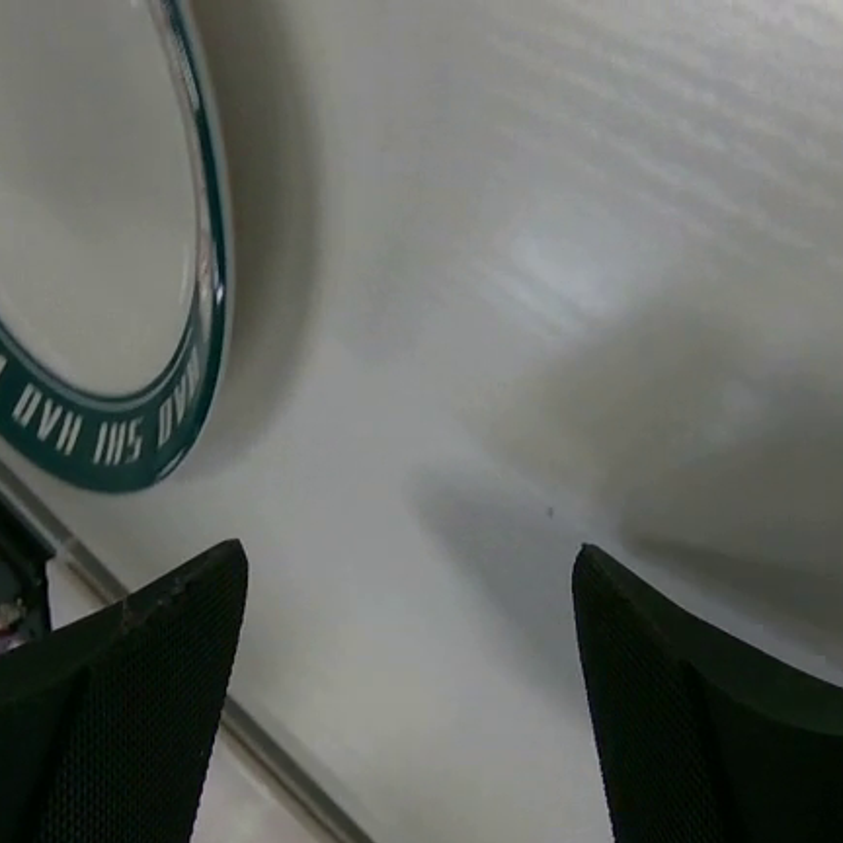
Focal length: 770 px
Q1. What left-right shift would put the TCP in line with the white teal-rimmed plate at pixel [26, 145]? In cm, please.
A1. 11.8 centimeters to the left

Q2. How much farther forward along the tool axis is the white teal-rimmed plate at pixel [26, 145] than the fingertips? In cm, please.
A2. 13.7 centimeters

